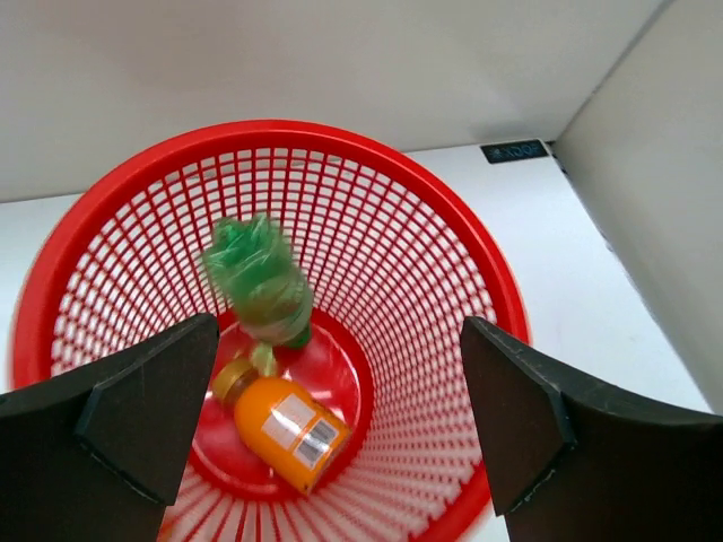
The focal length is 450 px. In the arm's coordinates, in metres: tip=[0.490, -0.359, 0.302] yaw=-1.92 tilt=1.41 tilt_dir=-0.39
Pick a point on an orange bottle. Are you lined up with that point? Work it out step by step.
Orange bottle: pixel (292, 431)
Going straight down, the gripper lands at: (273, 435)
Gap right in the image ≈ 0.013 m
Gap up in the image ≈ 0.003 m
Image right, in the arm's axes = (cos(yaw), sin(yaw)) = (cos(-1.92), sin(-1.92)) = (-0.342, -0.940)
Image up, in the arm's axes = (-sin(yaw), cos(yaw)) = (0.940, -0.342)
Move = gap right · image right + gap up · image up = 0.013 · (-0.342, -0.940) + 0.003 · (0.940, -0.342) = (-0.002, -0.013) m
New position = tip + move = (0.490, -0.359) + (-0.002, -0.013) = (0.488, -0.372) m
Length of the move = √((-0.002)² + (-0.013)²) = 0.013 m
Lined up (within 0.02 m)? 0.013 < 0.02, so yes
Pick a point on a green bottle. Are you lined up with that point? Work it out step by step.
Green bottle: pixel (246, 260)
Going straight down, the gripper lands at: (273, 435)
Gap right in the image ≈ -0.036 m
Gap up in the image ≈ 0.100 m
Image right, in the arm's axes = (cos(yaw), sin(yaw)) = (cos(-1.92), sin(-1.92)) = (-0.342, -0.940)
Image up, in the arm's axes = (-sin(yaw), cos(yaw)) = (0.940, -0.342)
Move = gap right · image right + gap up · image up = -0.036 · (-0.342, -0.940) + 0.100 · (0.940, -0.342) = (0.106, 0.000) m
New position = tip + move = (0.490, -0.359) + (0.106, 0.000) = (0.596, -0.359) m
Length of the move = √(0.106² + 0.000²) = 0.106 m
Lined up (within 0.02 m)? 0.106 ≥ 0.02, so no
